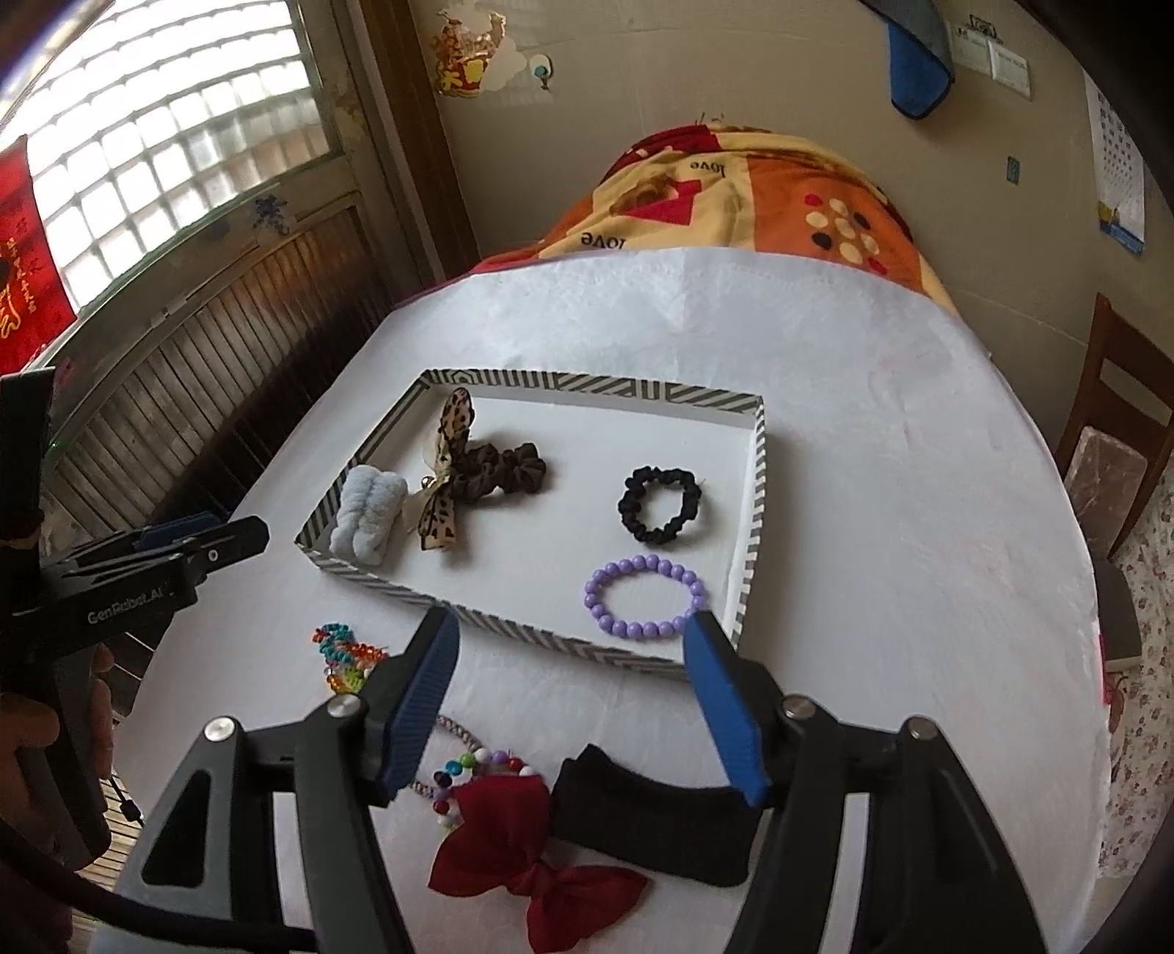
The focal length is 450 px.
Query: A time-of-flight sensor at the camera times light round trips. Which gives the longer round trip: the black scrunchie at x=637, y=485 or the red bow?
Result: the black scrunchie
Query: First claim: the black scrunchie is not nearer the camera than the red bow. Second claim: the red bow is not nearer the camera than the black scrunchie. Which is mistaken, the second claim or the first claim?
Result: the second claim
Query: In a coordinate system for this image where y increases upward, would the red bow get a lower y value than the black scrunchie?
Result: yes
